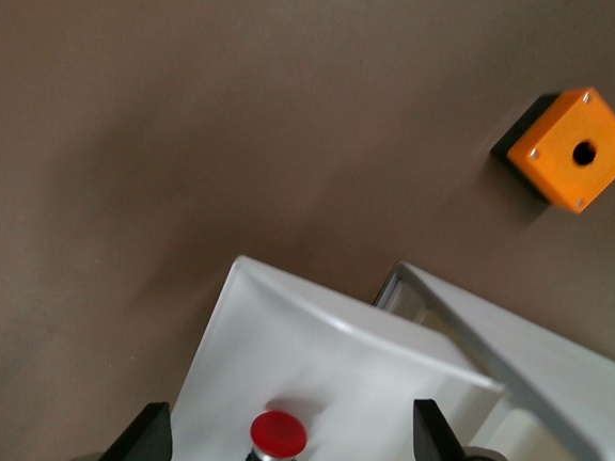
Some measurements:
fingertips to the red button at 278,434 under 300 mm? yes
